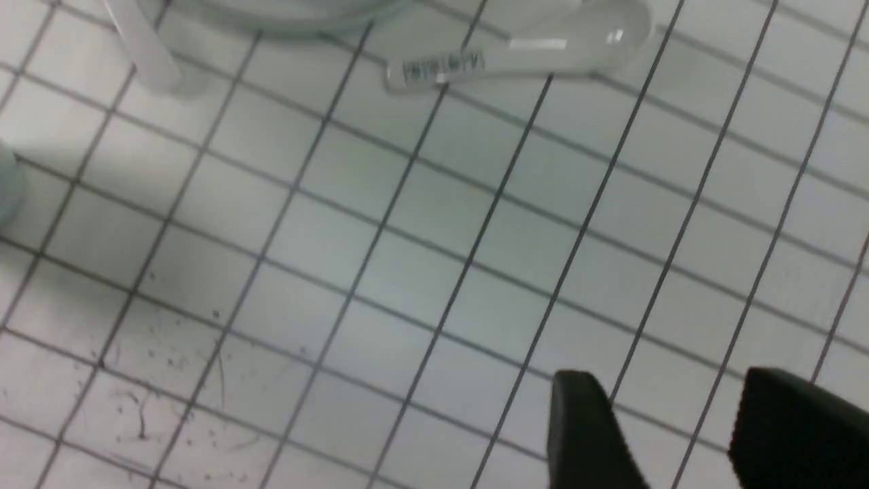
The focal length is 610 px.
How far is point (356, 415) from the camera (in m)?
0.306
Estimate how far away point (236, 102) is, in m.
0.310
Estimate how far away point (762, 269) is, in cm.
32.8
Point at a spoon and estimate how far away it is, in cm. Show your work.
Position in the image: (584, 43)
Edges: (386, 77), (652, 24)
Size in pixels = sqrt((652 - 386)**2 + (77 - 24)**2) = 271 px
Physical size ~ 13.3 cm
Depth = focal length * physical size / size in pixels = 610 * 13.3 / 271 = 29.9 cm
